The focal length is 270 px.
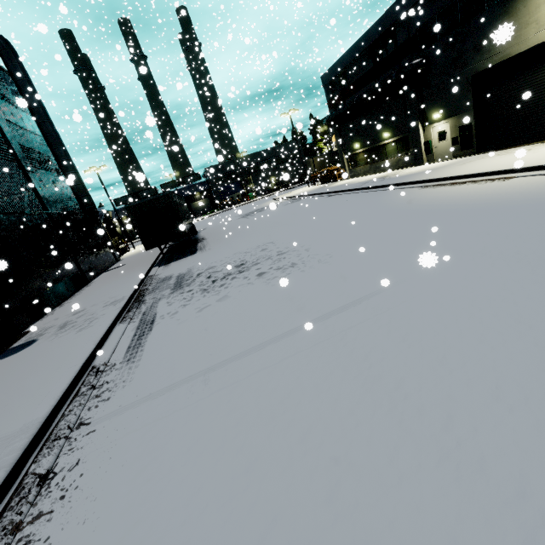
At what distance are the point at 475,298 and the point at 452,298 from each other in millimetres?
303

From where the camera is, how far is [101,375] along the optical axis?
5848 mm

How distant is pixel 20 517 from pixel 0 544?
25cm

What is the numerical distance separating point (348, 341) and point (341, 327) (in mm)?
442

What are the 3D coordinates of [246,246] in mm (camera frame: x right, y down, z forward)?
(-1354, -1354, 14203)

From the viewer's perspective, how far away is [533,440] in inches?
90.5

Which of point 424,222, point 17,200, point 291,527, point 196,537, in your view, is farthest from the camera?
point 17,200

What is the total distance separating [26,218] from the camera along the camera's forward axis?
14656 millimetres

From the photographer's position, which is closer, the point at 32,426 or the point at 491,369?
the point at 491,369

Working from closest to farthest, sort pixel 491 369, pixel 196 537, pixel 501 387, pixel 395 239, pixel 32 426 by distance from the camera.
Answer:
1. pixel 196 537
2. pixel 501 387
3. pixel 491 369
4. pixel 32 426
5. pixel 395 239

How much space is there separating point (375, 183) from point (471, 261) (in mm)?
15591

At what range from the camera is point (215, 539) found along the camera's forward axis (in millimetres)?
2359

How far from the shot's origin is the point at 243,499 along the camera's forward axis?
2592 millimetres

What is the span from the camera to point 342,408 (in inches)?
125

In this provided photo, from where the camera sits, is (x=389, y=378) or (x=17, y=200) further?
(x=17, y=200)

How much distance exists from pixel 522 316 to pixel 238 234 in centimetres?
1682

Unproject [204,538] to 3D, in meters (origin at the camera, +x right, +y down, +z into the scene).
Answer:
(-0.59, 2.33, 2.39)

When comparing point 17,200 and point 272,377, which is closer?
point 272,377

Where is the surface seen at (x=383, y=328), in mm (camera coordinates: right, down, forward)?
(1763, 885, 4324)

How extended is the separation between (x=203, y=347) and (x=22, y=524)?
3.16 metres

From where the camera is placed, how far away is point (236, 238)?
17703 millimetres

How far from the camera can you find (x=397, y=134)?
75.6ft

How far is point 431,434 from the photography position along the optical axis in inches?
102
